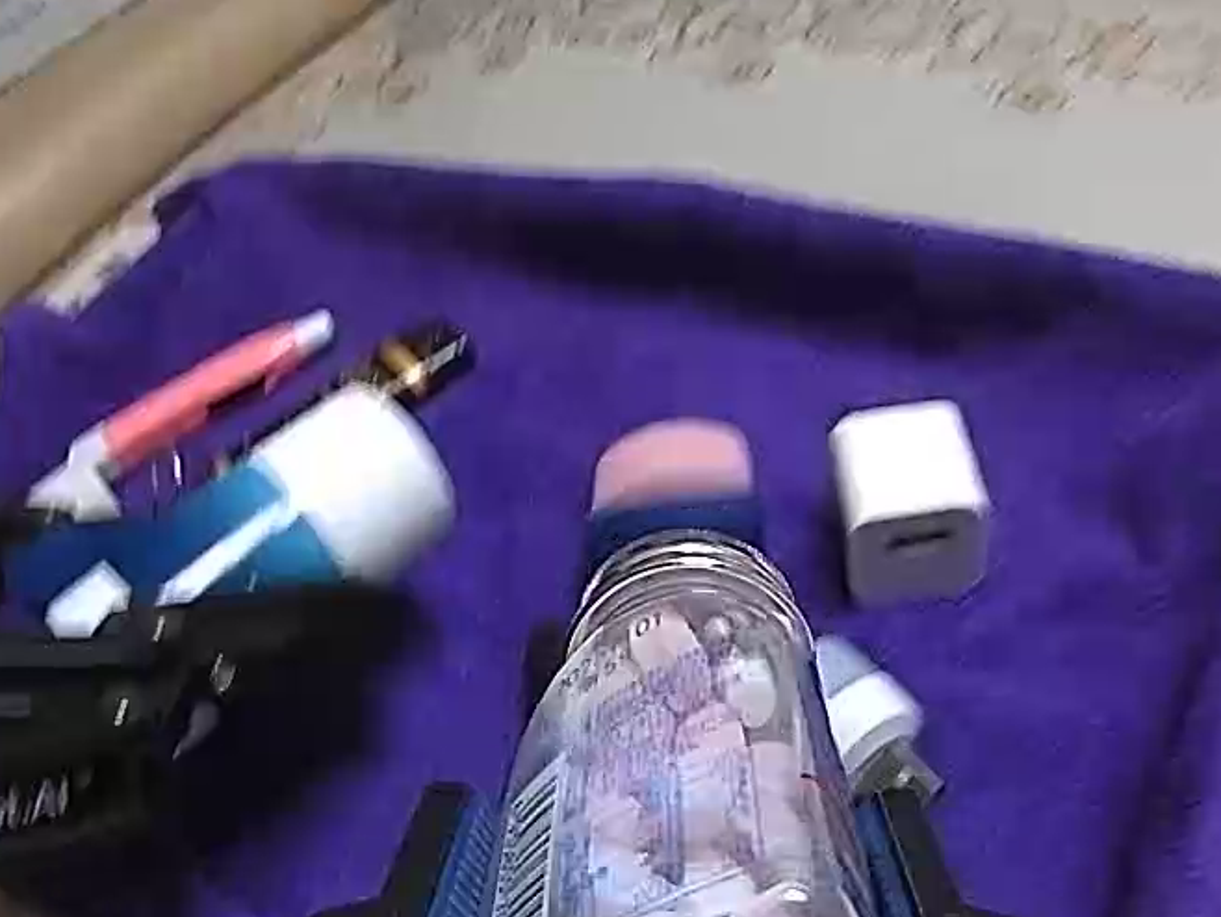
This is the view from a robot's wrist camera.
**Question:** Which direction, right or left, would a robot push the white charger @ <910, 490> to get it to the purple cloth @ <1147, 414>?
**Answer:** right

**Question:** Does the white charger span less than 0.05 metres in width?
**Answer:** yep

